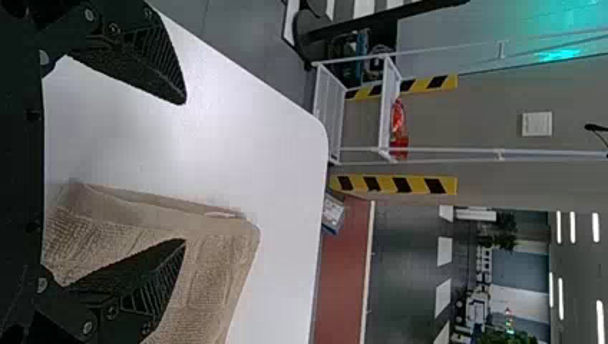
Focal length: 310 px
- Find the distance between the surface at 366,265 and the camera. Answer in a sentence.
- The distance from the camera to the surface at 366,265 is 278.9 cm.
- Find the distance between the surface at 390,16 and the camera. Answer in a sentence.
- The distance from the camera to the surface at 390,16 is 159.6 cm.
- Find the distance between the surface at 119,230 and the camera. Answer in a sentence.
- The distance from the camera to the surface at 119,230 is 18.7 cm.
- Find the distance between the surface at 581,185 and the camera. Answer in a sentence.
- The distance from the camera to the surface at 581,185 is 141.4 cm.
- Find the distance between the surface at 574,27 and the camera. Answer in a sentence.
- The distance from the camera to the surface at 574,27 is 159.9 cm.
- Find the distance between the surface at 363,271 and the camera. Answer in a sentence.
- The distance from the camera to the surface at 363,271 is 274.7 cm.
